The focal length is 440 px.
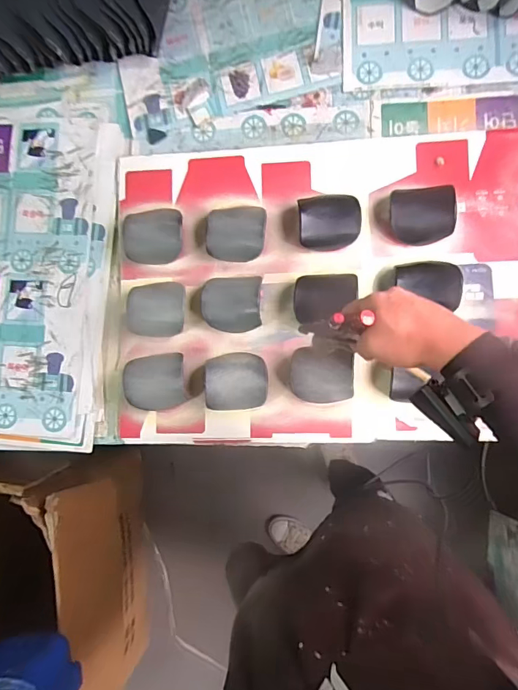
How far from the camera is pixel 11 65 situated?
74.3 cm

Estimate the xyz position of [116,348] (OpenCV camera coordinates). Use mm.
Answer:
(-236, 7, 720)

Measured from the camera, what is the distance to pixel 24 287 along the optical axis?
0.742 metres

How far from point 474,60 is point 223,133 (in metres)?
0.420

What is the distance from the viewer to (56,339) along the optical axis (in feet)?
2.365

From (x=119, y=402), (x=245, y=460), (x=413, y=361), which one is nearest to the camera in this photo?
(x=413, y=361)

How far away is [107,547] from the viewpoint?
1.022 meters

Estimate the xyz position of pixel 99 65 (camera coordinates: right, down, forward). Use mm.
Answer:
(-285, -500, 778)

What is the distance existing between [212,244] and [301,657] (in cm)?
53.4

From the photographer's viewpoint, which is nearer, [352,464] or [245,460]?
[352,464]

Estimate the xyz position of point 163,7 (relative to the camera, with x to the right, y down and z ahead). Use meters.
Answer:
(-0.163, -0.577, 0.744)

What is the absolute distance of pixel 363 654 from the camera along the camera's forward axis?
314 mm

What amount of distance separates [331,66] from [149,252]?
435 mm

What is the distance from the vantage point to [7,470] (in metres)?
1.059

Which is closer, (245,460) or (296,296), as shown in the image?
(296,296)

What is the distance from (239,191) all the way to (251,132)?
4.24 inches

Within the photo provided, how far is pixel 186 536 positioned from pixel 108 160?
124.8cm

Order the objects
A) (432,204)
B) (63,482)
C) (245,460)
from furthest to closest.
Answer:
(245,460)
(63,482)
(432,204)

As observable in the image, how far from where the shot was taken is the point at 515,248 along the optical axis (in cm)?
65.9

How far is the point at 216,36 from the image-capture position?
75.8cm

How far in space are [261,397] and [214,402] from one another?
7.0 cm

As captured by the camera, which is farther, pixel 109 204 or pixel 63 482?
pixel 63 482

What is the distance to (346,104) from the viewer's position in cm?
71.6
